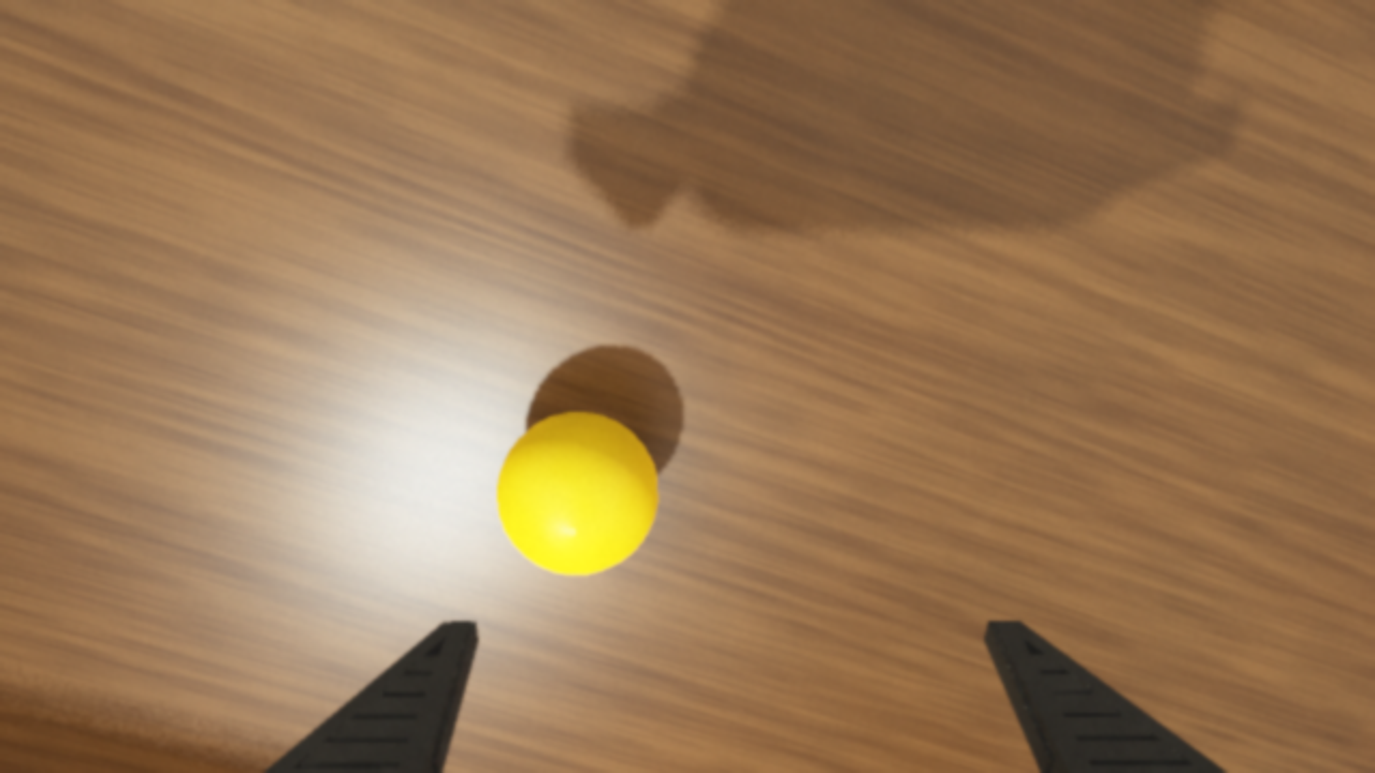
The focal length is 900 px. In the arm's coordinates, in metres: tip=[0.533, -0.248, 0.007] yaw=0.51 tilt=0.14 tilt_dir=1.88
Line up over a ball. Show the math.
Ball: pixel (576, 492)
Where the gripper would land: (700, 411)
Error right in the image ≈ -0.032 m
Error up in the image ≈ -0.005 m
Image right, in the arm's axes = (cos(yaw), sin(yaw)) = (cos(0.51), sin(0.51)) = (0.873, 0.488)
Image up, in the arm's axes = (-sin(yaw), cos(yaw)) = (-0.488, 0.873)
Move = error right × image right + error up × image up = -0.032 × (0.873, 0.488) + (-0.005) × (-0.488, 0.873) = (-0.025, -0.020) m
New position = tip + move = (0.533, -0.248) + (-0.025, -0.020) = (0.508, -0.268) m
Length of the move = √((-0.025)² + (-0.020)²) = 0.032 m
Lined up before the move (within 0.02 m)? 0.032 ≥ 0.02, so no
